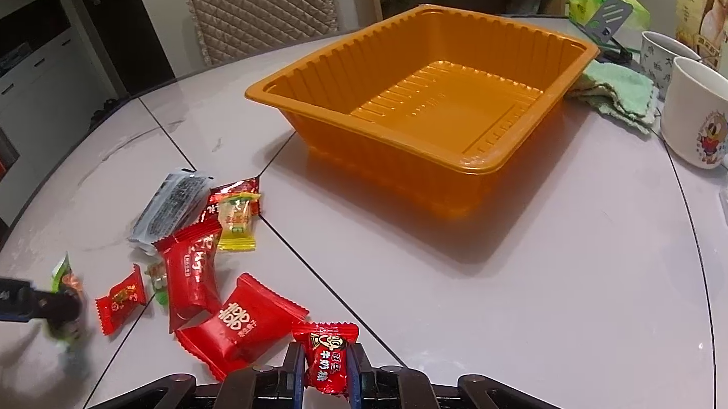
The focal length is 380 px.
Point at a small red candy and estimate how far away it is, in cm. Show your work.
Pixel: (254, 317)
Opposite edges: (201, 360), (276, 293)
Apparent span = √((276 - 201)² + (360 - 293)²) = 101 px
Physical span ≈ 5.5 cm
Distance from the camera = focal length × physical span / apparent span = 380 × 5.5 / 101 = 20.7 cm
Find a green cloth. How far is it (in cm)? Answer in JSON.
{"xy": [617, 90], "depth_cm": 26.6}
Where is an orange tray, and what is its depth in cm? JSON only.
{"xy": [425, 99], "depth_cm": 34.0}
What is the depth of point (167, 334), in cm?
23.3
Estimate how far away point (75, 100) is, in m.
2.162
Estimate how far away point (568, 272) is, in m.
0.198
